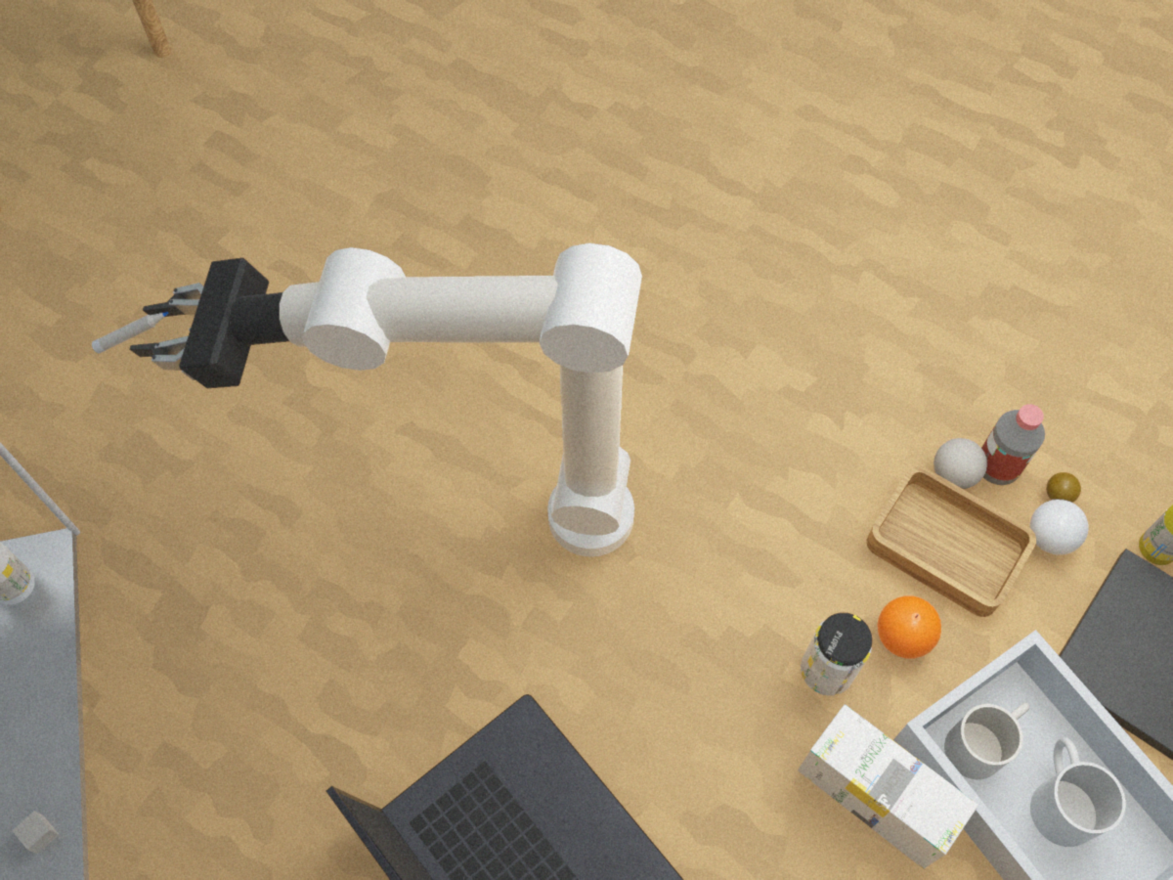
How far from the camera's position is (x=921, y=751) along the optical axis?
4.737 feet

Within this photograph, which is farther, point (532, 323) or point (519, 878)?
point (519, 878)

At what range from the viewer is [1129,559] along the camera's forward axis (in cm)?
158.7

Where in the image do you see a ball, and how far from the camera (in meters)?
[1059,527], 1.560 meters

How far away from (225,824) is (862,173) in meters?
1.274

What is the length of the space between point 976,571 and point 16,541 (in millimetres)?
1227

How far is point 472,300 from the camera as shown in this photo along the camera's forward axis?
120.0cm

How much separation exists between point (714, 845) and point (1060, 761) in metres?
0.416

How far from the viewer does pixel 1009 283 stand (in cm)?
180.8

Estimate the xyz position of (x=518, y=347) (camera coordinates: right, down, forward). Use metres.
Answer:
(-0.095, -0.129, 1.758)

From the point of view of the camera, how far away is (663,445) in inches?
66.40

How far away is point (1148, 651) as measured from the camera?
1.531 m

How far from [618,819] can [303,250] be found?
92.9 centimetres

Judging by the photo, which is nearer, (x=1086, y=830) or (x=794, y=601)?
(x=1086, y=830)

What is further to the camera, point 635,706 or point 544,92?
point 544,92

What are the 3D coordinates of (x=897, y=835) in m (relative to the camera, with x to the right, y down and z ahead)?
(0.350, 0.444, 1.409)

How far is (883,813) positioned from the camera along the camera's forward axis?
4.548 feet

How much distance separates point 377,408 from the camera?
67.43 inches
